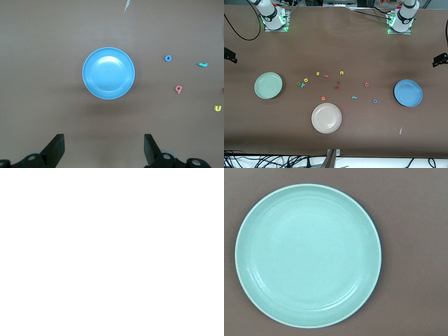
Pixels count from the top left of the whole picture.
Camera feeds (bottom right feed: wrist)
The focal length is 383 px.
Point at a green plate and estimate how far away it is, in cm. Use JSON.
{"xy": [308, 256], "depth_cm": 53.8}
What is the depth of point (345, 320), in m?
0.554
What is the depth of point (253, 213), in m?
0.513
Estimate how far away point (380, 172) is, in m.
0.520
